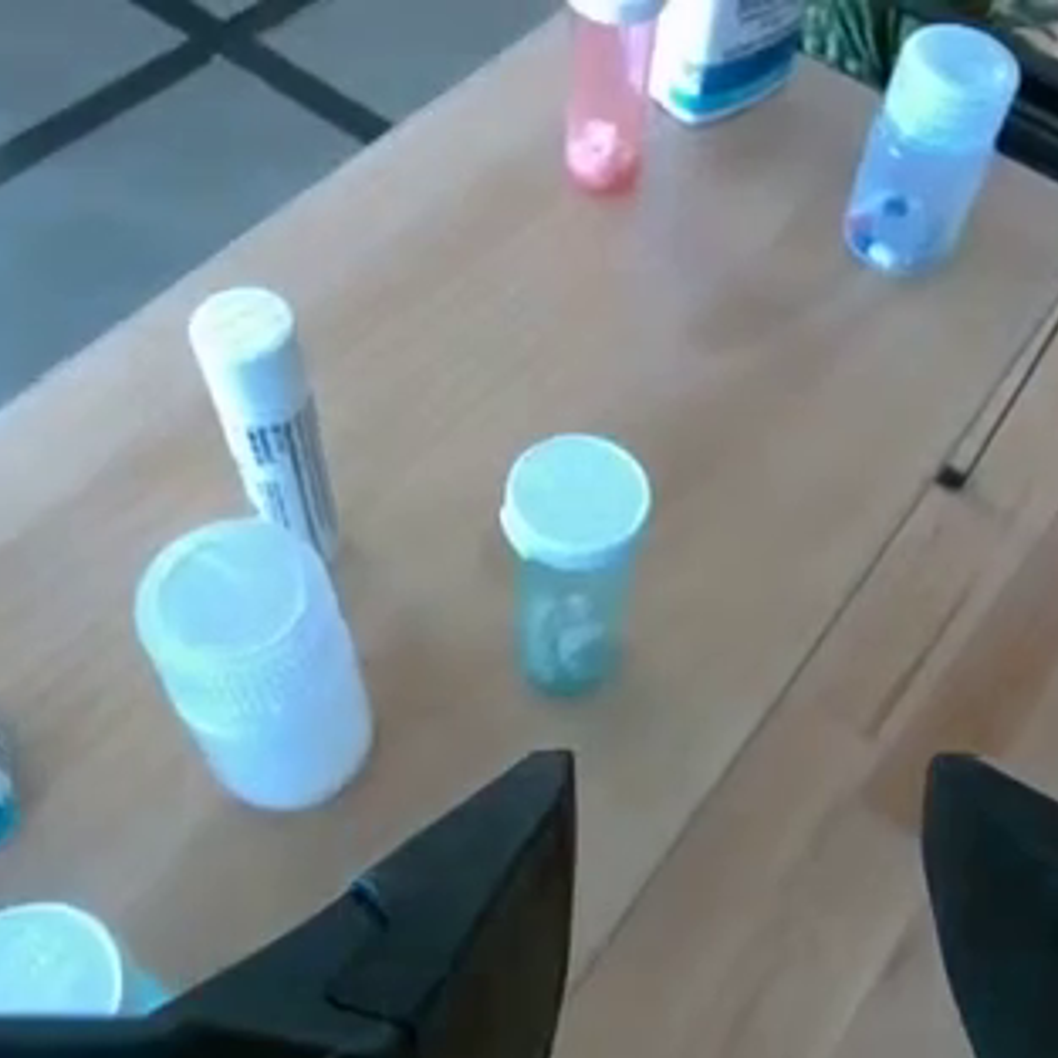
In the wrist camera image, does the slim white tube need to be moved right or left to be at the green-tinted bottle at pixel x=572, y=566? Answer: right
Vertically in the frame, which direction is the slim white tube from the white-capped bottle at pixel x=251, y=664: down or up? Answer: up
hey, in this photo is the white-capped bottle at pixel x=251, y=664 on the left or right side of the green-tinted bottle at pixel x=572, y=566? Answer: left
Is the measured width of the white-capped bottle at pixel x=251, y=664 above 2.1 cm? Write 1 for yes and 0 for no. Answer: 1
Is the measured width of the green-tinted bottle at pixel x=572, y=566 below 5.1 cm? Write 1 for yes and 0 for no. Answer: 1
